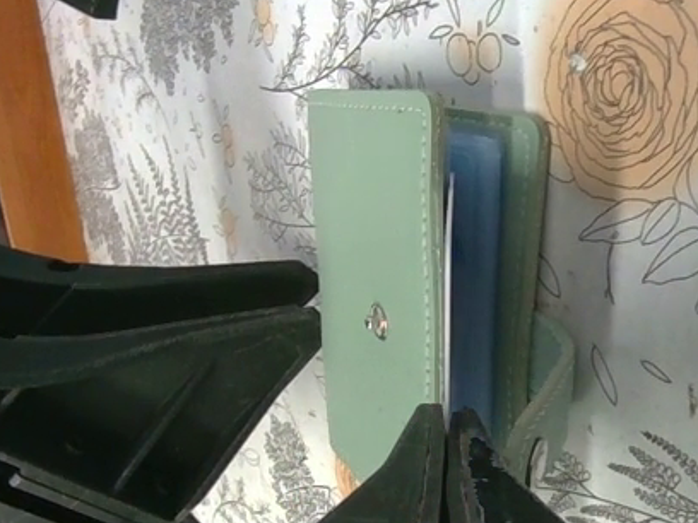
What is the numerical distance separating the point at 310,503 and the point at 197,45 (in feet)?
0.62

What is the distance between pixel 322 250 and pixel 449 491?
0.11 meters

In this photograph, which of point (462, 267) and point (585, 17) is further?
point (462, 267)

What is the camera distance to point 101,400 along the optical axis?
0.22 m

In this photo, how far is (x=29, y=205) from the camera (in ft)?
1.90

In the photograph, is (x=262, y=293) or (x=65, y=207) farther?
(x=65, y=207)

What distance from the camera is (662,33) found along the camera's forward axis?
122 millimetres

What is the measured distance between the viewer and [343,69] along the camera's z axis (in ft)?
0.71

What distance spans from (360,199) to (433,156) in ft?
0.11

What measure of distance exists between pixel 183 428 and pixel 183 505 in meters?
0.03

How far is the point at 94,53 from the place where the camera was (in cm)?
45.5

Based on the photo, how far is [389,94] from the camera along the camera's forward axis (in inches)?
6.32

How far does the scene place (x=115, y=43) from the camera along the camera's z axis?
1.355 ft

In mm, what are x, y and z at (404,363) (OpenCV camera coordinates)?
(13, 24, 171)

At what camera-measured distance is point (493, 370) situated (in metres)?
0.16

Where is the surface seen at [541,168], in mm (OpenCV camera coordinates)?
(40, -19, 150)

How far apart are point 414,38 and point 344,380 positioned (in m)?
0.09

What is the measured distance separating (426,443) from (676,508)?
0.06m

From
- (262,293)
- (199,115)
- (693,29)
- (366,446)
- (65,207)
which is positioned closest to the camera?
(693,29)

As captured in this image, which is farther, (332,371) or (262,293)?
(262,293)

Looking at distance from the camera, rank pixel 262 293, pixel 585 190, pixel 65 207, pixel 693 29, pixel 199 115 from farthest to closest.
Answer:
pixel 65 207 > pixel 199 115 > pixel 262 293 > pixel 585 190 > pixel 693 29

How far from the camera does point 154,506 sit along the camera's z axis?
227 mm

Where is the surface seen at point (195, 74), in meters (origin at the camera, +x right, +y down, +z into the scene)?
(-0.061, -0.076, 0.321)
